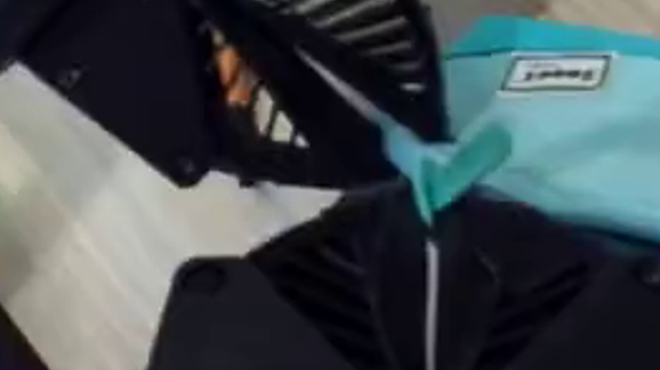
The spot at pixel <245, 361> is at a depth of 5 in.
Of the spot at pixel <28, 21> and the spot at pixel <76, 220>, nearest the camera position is the spot at pixel <28, 21>.
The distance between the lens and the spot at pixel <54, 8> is 8 in.
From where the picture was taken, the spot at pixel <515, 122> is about 10 in away.
